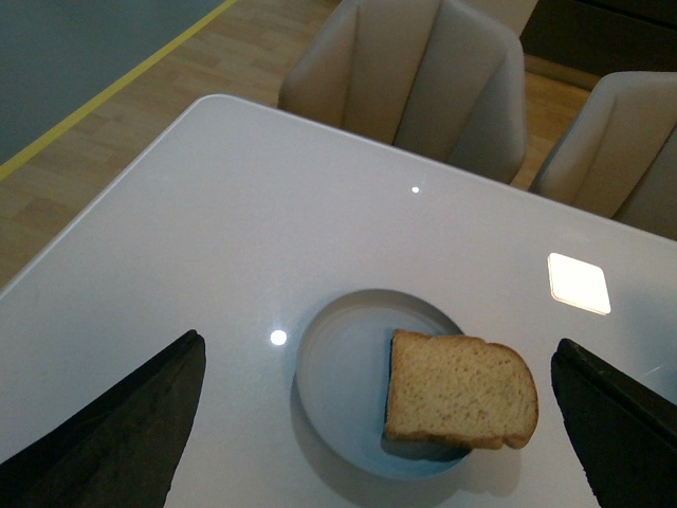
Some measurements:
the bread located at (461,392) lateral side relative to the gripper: right
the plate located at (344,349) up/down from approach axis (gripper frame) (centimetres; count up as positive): -23
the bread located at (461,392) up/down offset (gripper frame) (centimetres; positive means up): -24
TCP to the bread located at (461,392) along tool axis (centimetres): 20
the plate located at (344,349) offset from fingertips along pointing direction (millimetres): 257
